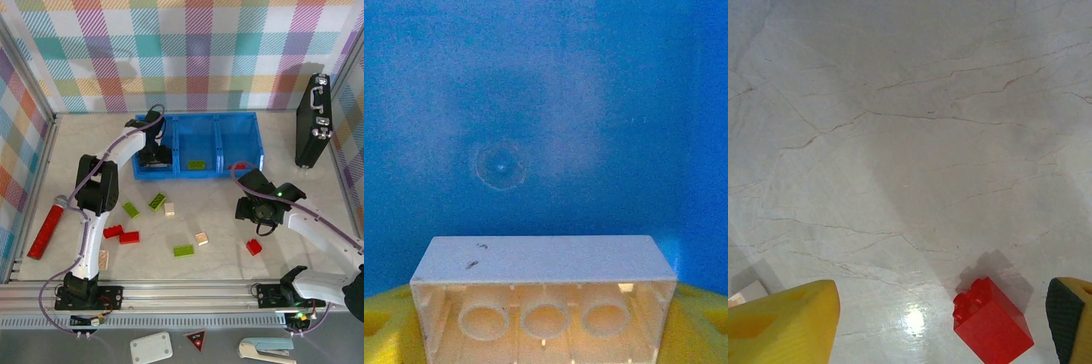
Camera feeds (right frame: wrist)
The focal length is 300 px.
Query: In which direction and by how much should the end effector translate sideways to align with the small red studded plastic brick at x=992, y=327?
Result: Right by 3.0 centimeters.
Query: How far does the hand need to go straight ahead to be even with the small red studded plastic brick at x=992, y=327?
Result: 5.3 centimeters.
